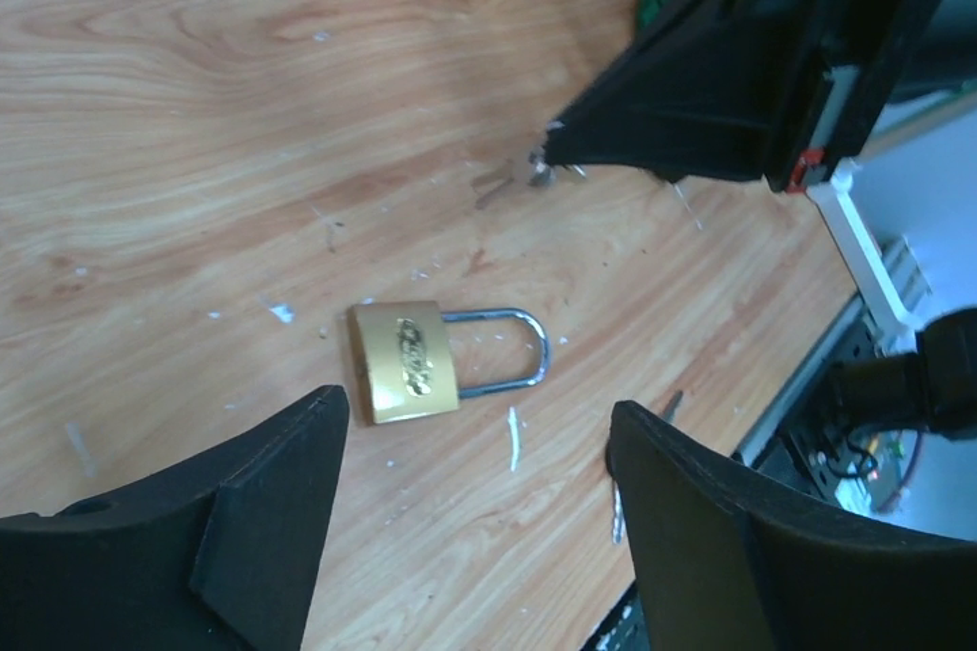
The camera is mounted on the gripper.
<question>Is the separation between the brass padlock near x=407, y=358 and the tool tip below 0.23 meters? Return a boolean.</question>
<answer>True</answer>
